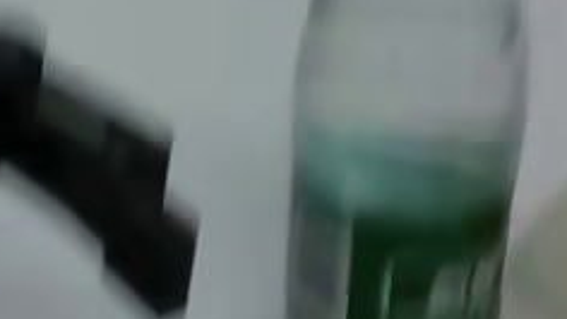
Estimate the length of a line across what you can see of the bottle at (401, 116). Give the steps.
Physical size ≈ 5.7 cm
Edges: (297, 112), (523, 122)
Size in pixels = √((523 - 297)² + (122 - 112)²) = 226 px
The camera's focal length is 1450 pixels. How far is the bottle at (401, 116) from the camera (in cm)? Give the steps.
Distance = focal length · physical size / size in pixels = 1450 · 5.7 / 226 = 36.6 cm
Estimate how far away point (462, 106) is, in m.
0.36
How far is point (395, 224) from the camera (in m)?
0.37
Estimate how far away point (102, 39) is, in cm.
63.8
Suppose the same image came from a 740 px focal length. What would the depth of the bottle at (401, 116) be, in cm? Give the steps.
Distance = focal length · physical size / size in pixels = 740 · 5.7 / 226 = 18.7 cm
